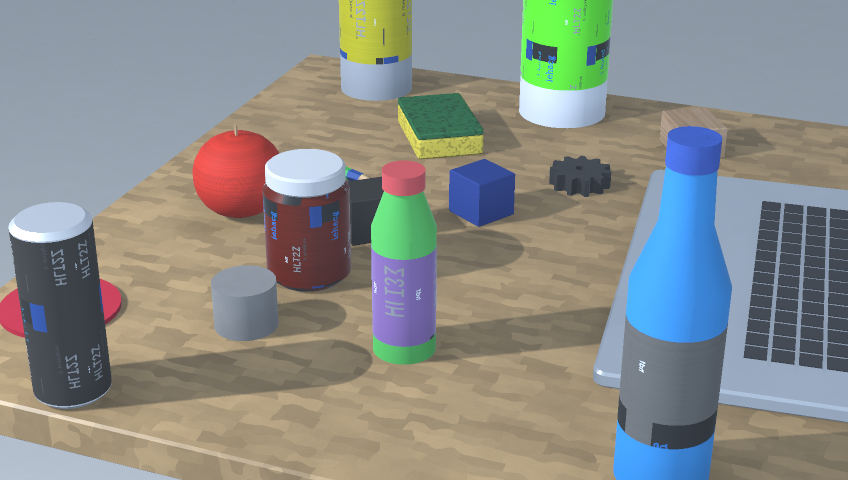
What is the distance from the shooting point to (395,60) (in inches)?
56.09

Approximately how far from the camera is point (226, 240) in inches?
45.50

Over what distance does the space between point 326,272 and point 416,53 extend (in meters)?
3.350

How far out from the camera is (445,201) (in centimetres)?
122.4

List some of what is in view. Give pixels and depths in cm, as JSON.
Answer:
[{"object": "gear", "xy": [580, 176], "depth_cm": 123.4}, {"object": "bottle", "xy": [676, 324], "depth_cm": 78.9}]

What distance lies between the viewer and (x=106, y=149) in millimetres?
3681

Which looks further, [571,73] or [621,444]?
[571,73]

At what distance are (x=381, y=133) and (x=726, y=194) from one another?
349mm

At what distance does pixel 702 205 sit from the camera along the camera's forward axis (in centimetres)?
77.1

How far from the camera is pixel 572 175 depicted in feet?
4.055

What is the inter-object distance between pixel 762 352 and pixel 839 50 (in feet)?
11.995

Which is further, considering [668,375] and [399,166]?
[399,166]

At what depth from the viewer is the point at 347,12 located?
1407mm

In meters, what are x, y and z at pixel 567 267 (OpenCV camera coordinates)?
(0.116, 0.022, 1.115)

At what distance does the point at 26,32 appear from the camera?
14.863 ft

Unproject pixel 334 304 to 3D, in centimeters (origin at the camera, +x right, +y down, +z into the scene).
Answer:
(-6.9, 5.0, 106.1)

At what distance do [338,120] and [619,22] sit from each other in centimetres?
339.1

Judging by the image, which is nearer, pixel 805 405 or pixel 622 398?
pixel 622 398
